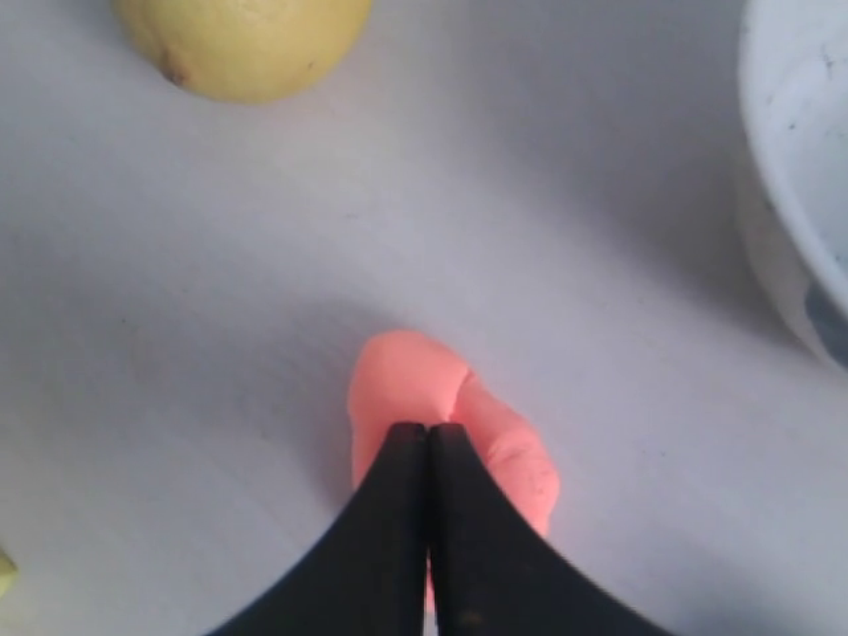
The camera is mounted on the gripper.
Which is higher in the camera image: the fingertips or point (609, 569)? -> the fingertips
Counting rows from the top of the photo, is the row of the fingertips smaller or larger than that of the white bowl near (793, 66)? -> larger
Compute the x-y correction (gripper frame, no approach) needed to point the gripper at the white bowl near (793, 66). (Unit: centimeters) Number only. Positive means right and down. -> (8.0, -6.9)
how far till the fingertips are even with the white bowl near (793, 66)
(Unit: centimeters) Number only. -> 5.1
